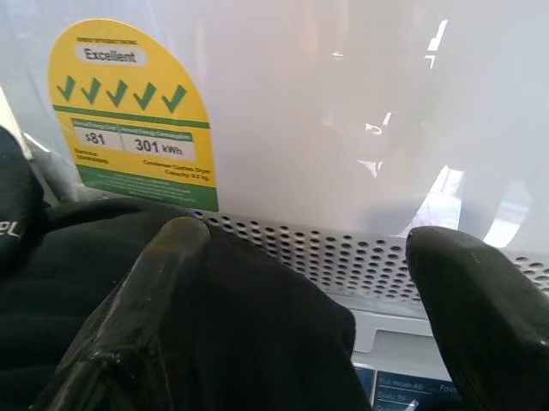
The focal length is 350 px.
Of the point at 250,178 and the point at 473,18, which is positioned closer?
the point at 473,18

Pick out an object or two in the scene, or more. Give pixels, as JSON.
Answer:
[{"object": "black cloth", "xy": [241, 335]}]

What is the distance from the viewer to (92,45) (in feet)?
0.467

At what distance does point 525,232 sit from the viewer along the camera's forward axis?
148 mm

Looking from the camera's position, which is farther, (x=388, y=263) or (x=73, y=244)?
(x=388, y=263)

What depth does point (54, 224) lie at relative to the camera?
6.14 inches

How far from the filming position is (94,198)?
19.0cm

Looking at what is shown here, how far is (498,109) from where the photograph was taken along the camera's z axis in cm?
12.3

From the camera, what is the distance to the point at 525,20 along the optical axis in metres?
0.108

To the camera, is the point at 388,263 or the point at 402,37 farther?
the point at 388,263

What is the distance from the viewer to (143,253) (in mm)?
75

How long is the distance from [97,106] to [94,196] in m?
0.055

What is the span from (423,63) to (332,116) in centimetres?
3.6

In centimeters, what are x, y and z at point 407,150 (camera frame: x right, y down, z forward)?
(5.2, -2.1, 13.7)

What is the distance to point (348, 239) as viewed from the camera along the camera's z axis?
0.568 feet

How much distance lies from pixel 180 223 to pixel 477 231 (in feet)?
0.420

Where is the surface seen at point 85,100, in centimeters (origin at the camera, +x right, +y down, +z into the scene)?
(-8.8, -4.7, 15.8)

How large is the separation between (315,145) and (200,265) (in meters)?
0.081
